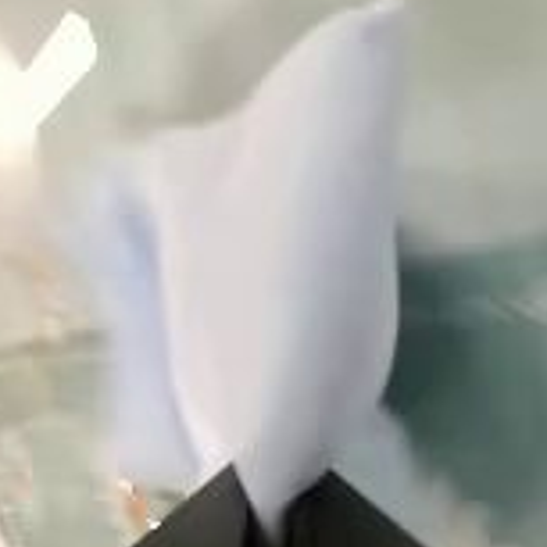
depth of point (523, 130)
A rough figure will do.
The distance from the camera to point (523, 130) is 0.24 meters.
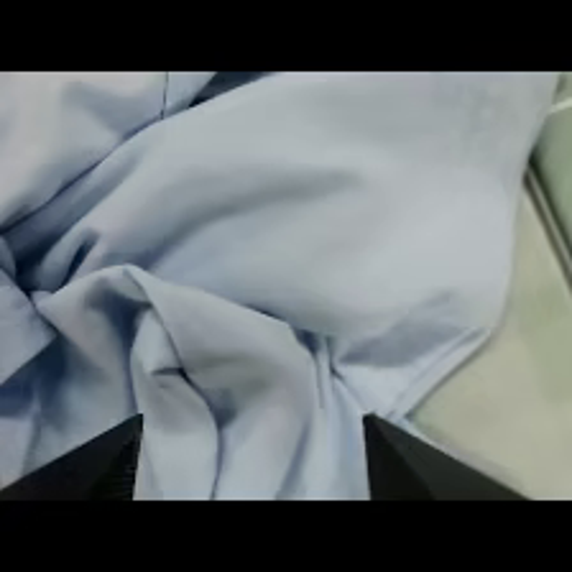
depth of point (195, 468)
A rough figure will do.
The distance from the camera to point (195, 468) is 0.24 meters.
